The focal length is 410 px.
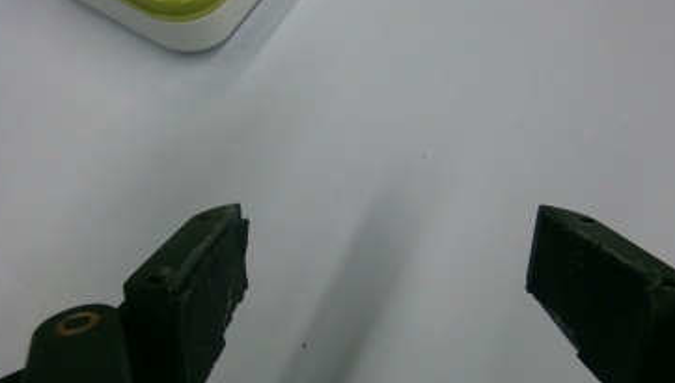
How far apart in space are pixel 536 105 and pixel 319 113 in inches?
4.33

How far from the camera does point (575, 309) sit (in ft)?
0.265

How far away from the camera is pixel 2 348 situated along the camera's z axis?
151 millimetres

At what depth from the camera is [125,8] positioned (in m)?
0.170

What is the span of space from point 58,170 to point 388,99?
0.147 metres

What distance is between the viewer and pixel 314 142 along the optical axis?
0.186 m

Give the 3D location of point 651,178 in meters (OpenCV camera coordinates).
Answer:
(0.158, -0.007, 0.196)

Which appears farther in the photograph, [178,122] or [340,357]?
[178,122]

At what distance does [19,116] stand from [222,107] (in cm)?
8.5

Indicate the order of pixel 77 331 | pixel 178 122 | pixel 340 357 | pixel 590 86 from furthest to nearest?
pixel 590 86, pixel 178 122, pixel 340 357, pixel 77 331

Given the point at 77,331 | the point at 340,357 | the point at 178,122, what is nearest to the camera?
the point at 77,331

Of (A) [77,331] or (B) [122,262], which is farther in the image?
(B) [122,262]

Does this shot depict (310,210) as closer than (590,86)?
Yes

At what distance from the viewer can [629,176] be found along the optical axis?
195mm

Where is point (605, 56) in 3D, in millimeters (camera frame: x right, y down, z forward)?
(146, -73, 216)

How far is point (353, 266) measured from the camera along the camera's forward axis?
17.0 cm

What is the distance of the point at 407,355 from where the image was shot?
0.161 meters

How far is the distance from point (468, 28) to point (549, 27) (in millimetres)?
47

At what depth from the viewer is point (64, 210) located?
0.168 meters

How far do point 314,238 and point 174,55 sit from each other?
10.8 centimetres

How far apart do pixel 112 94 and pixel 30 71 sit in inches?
1.46

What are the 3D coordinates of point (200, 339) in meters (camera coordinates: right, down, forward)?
(-0.025, 0.027, 0.073)

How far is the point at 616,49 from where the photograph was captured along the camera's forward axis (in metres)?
0.219
